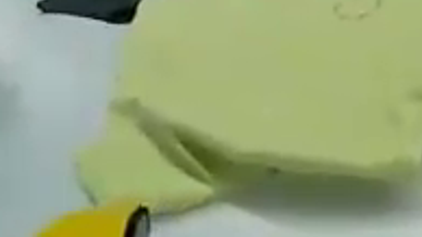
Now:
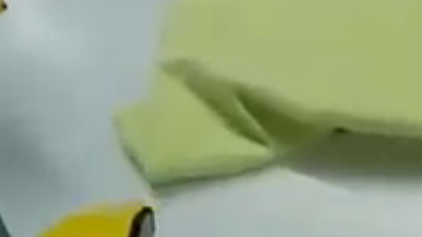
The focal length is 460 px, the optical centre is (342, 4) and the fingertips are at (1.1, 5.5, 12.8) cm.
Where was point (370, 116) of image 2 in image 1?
[301, 155]
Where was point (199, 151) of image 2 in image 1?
[150, 188]
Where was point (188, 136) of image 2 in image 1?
[140, 174]
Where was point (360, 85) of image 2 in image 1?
[293, 123]
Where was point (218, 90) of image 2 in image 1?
[161, 131]
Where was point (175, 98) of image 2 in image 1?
[126, 138]
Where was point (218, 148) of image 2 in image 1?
[167, 186]
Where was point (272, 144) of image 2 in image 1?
[214, 182]
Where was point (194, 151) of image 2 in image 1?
[146, 188]
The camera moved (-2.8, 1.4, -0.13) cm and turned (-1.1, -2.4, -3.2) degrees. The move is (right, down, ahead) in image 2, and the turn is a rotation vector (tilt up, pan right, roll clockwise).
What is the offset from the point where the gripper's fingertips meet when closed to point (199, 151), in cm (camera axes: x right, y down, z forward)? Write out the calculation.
In image 1: (150, 188)
Lens distortion: too large to triangulate
Depth by eye ≈ 23.8 cm
Right of the camera ≈ -8.0 cm
Down from the camera ≈ 8.2 cm
Offset = (right, down, depth) - fingertips = (-8.0, 8.2, 23.8) - (1.1, 5.5, 12.8) = (-9.1, 2.7, 11.0) cm
If I closed now, would that point be between the fingertips? no
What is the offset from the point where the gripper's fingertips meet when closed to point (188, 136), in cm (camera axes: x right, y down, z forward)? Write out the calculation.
In image 1: (140, 174)
Lens distortion: too large to triangulate
Depth by eye ≈ 24.7 cm
Right of the camera ≈ -8.9 cm
Down from the camera ≈ 7.6 cm
Offset = (right, down, depth) - fingertips = (-8.9, 7.6, 24.7) - (1.1, 5.5, 12.8) = (-10.0, 2.1, 11.9) cm
If I closed now, would that point be between the fingertips? no
